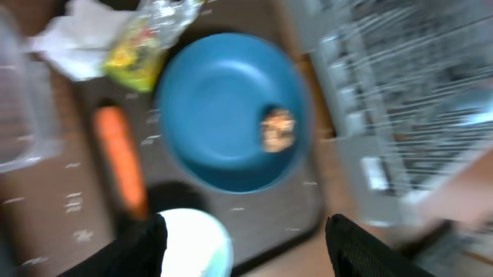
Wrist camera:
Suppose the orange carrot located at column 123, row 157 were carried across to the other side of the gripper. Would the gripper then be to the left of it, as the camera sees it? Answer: Yes
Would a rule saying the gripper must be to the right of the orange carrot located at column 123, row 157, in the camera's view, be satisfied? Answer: Yes
